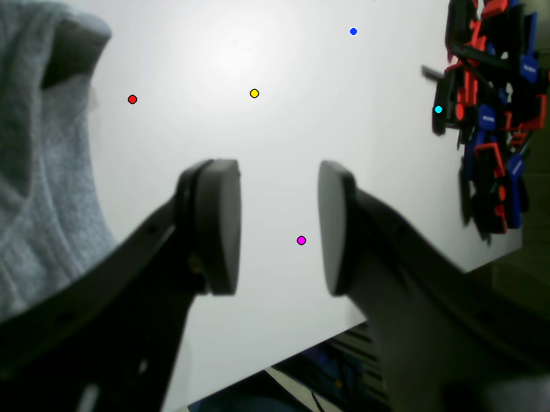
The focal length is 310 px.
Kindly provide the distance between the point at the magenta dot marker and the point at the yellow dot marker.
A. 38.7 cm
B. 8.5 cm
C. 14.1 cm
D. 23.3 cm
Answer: C
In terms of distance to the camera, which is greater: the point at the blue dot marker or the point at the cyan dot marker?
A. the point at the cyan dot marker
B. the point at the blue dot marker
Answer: A
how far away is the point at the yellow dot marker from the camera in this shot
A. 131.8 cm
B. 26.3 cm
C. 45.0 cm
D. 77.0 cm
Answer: B
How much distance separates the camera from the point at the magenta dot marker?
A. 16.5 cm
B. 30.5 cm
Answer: B
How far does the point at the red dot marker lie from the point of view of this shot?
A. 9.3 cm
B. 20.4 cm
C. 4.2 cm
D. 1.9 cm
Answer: B
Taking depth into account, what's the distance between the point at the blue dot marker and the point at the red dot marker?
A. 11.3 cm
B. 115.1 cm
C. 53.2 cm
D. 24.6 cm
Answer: D
